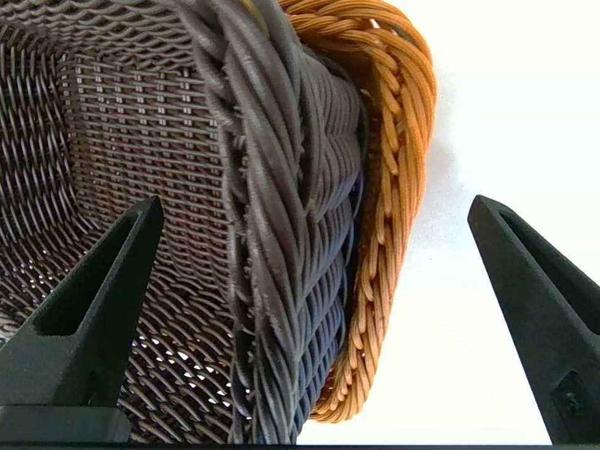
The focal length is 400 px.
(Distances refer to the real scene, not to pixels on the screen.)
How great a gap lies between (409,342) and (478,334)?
0.149ft

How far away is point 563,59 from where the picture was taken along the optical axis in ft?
0.625

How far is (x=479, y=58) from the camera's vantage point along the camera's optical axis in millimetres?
205

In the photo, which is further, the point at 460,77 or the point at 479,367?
the point at 479,367

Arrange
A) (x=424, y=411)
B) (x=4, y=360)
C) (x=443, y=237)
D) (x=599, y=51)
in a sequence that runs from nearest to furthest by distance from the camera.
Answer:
(x=4, y=360) < (x=599, y=51) < (x=443, y=237) < (x=424, y=411)

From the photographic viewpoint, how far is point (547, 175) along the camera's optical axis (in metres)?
0.209

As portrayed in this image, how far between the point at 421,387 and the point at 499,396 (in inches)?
1.94

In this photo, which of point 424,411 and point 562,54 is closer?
point 562,54

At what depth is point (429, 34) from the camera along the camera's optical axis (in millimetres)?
212

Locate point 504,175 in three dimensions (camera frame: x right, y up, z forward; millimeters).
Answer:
(107, 26, 218)

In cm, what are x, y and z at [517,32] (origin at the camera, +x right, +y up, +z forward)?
(10.2, 9.0, 19.5)

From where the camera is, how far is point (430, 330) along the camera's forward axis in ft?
0.887

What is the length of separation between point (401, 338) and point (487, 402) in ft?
0.215

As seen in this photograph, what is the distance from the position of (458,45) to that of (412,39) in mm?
68

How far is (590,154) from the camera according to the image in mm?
198

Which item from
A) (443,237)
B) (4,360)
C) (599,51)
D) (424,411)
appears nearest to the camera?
(4,360)

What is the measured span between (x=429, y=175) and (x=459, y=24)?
78mm

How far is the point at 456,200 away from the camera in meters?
0.234

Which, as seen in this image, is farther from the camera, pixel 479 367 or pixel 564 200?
pixel 479 367

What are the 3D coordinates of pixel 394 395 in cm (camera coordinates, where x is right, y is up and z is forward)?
(7.0, -12.7, 30.3)

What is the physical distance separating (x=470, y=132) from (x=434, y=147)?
0.020 metres

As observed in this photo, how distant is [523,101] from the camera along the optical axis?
0.203 metres

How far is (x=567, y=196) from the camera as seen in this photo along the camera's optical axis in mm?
208
